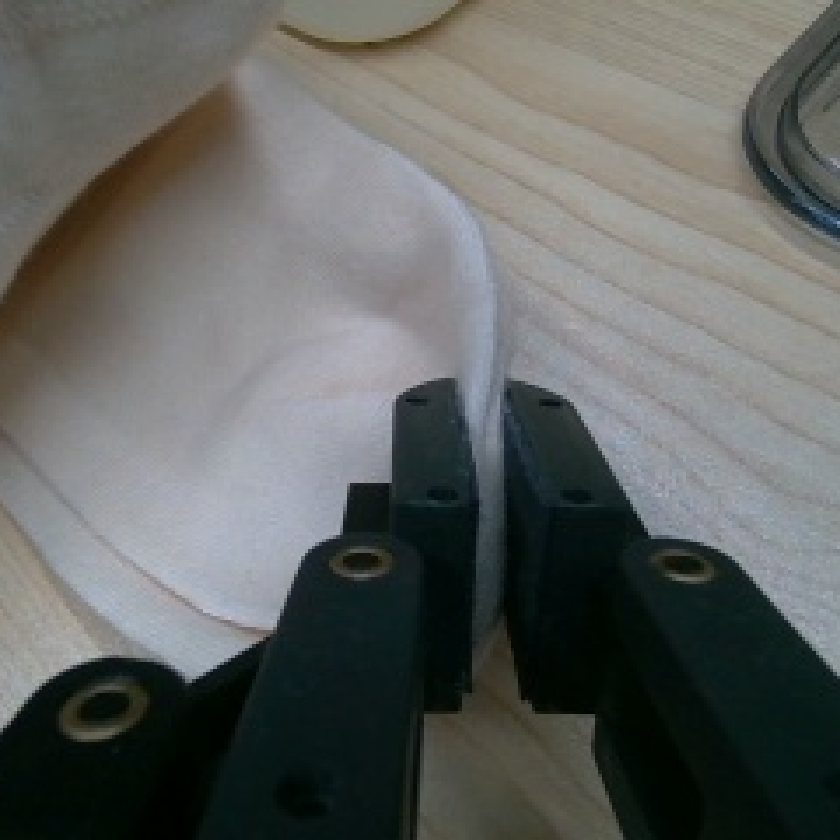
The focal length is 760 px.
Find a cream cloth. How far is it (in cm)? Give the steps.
Position in the image: (257, 288)
Edge pixels: (92, 607), (473, 226)
Apparent size = √((473 − 92)² + (607 − 226)²) = 539 px
Real size ≈ 7.6 cm
Depth = focal length × real size / apparent size = 760 × 7.6 / 539 = 10.7 cm
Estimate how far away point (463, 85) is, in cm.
16.3
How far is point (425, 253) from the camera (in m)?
0.115
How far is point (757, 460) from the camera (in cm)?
11.4
